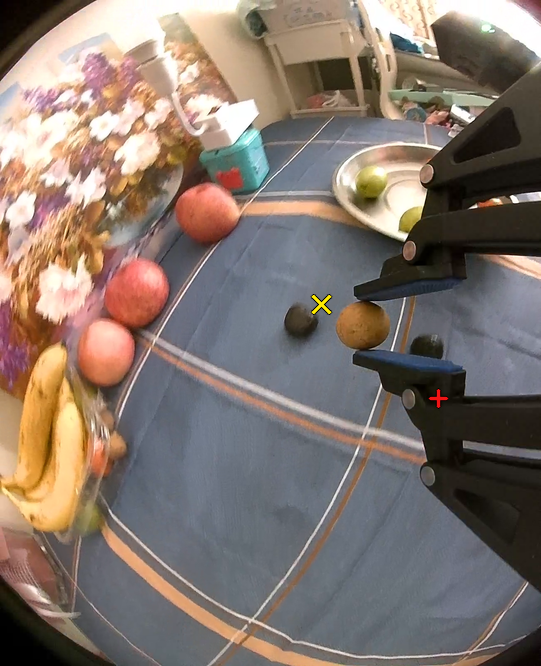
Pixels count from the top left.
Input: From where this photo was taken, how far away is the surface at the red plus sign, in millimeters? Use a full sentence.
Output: The surface at the red plus sign sits 68 millimetres from the camera.
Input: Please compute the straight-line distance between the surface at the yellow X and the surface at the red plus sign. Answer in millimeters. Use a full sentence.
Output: The surface at the yellow X and the surface at the red plus sign are 156 millimetres apart.
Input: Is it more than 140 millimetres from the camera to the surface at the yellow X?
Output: yes
